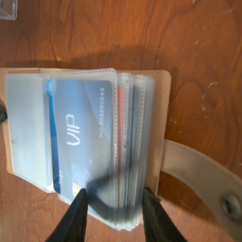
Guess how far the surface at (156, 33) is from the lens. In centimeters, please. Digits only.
8.4
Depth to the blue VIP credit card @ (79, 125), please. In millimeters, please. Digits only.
84
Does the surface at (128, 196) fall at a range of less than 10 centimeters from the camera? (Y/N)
Y
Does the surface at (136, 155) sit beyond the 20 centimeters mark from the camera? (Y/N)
N
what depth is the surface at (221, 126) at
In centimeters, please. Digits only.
8.2
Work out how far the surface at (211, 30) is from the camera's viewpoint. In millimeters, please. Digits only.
75
